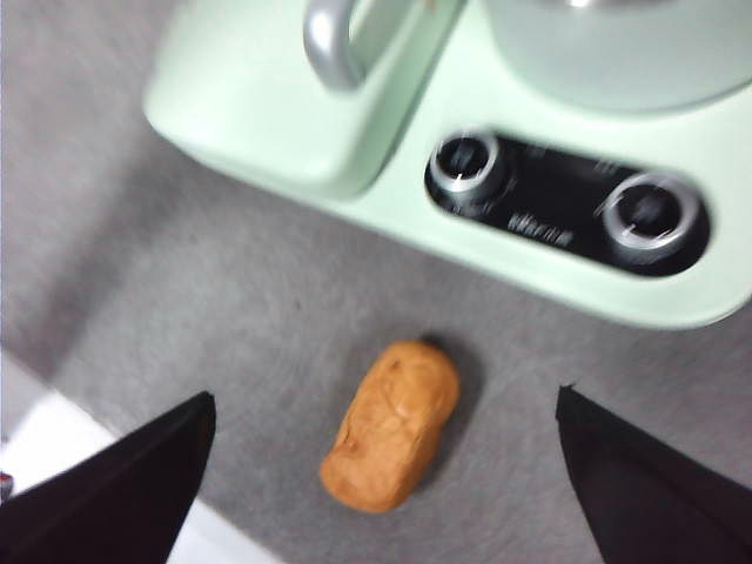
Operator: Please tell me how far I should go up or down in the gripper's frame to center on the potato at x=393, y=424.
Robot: 0.090m down
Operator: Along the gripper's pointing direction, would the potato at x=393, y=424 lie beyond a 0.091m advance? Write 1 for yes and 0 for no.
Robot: 1
